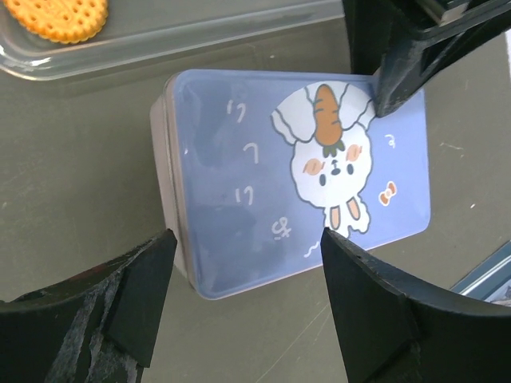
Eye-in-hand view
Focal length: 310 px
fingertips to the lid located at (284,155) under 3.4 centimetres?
no

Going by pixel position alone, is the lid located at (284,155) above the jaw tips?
yes

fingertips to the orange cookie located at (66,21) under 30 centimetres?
yes

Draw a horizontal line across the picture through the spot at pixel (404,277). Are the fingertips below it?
no

